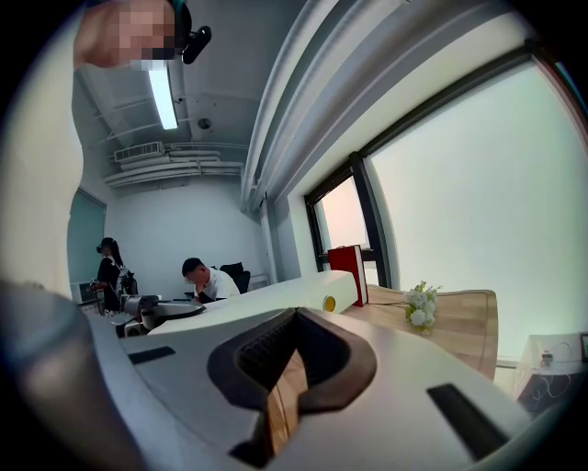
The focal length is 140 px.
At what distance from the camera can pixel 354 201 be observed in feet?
4.150

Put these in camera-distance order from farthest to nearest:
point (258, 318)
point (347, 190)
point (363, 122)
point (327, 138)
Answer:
point (347, 190) > point (327, 138) > point (363, 122) > point (258, 318)

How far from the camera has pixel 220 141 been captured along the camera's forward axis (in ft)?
7.185

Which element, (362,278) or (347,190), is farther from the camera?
(347,190)

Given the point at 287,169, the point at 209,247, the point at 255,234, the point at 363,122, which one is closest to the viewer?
the point at 363,122

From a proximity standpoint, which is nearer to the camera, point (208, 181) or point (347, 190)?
point (347, 190)

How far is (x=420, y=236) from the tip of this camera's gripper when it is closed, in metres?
1.093

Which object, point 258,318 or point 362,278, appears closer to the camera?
point 258,318

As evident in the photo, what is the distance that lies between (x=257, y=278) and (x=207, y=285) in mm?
1308

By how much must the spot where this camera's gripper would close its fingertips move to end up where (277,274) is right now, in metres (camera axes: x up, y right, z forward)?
(-0.563, -0.313, 2.148)

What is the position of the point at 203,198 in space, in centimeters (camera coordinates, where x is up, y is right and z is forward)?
(74.6, -175.7, 229.5)

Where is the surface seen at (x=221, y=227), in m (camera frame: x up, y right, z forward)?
(0.181, -1.358, 2.355)

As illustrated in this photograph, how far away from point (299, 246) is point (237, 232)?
1343 mm

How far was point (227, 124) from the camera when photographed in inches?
74.20

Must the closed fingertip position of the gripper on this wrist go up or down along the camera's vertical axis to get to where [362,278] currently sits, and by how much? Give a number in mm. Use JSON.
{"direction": "down", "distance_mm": 124}

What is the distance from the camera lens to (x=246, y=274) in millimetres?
1762

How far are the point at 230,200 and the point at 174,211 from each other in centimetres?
108.5

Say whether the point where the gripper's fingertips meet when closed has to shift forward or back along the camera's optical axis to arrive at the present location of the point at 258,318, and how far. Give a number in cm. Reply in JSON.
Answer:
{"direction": "back", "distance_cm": 2.2}

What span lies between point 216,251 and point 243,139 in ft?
7.276

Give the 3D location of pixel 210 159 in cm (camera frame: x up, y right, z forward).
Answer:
(139.0, -152.0, 205.4)

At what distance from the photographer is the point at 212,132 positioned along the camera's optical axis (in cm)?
192.9

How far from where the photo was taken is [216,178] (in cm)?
244.8

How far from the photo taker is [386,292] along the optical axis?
0.601 meters

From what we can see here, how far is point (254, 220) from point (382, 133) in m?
2.382

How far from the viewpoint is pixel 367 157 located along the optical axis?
1031mm

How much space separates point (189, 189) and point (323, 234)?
8.497ft

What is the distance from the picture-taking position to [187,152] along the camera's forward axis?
1.844 m
